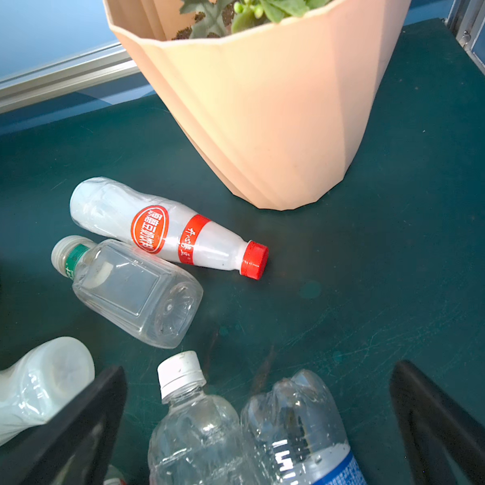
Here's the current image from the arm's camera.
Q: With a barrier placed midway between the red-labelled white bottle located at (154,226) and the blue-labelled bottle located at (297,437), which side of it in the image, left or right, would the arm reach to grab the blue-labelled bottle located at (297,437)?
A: Right
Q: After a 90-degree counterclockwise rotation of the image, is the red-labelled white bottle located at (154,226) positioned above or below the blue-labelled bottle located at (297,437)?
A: Below
